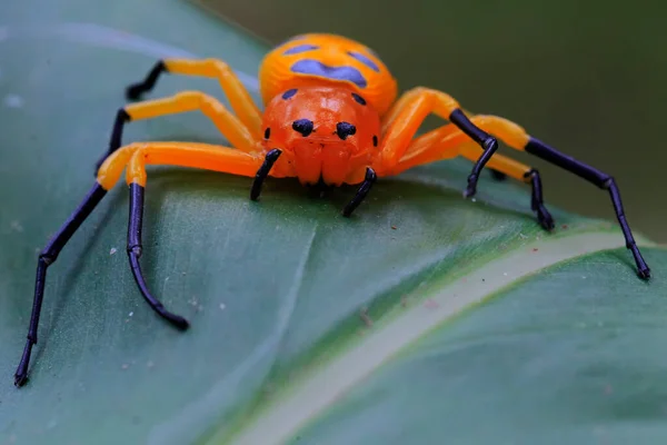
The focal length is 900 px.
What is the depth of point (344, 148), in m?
0.04
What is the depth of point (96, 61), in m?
0.06
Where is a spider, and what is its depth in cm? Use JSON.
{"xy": [308, 140], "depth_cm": 4.3}
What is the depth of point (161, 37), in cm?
5.8
